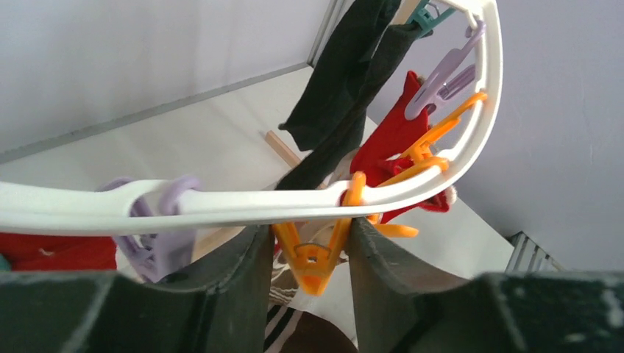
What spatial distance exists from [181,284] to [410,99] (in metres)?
0.213

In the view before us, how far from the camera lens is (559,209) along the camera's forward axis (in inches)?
27.77

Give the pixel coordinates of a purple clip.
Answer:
[158, 246]

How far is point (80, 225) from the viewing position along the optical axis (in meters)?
0.086

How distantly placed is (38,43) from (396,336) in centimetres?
56.2

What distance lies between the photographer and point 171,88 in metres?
0.630

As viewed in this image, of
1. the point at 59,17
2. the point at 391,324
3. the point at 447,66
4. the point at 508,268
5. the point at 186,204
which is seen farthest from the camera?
the point at 508,268

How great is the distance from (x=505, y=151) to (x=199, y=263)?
0.799 meters

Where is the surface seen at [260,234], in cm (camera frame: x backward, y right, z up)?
(-11.1, -1.8, -2.0)

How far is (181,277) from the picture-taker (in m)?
0.073

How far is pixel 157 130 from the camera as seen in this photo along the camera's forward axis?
59.1 cm

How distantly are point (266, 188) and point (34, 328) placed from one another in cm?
56.9

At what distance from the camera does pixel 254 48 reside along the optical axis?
726 millimetres

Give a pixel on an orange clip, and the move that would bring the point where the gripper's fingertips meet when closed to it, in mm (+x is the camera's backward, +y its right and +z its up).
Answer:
(317, 261), offset (18, 3, -17)

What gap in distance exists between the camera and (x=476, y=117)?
17.4 centimetres

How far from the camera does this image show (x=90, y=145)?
0.528 m

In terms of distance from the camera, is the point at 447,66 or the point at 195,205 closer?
the point at 195,205

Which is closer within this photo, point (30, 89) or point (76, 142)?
point (30, 89)

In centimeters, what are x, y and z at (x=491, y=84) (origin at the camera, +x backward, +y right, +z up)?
(-18.7, 10.6, 5.6)
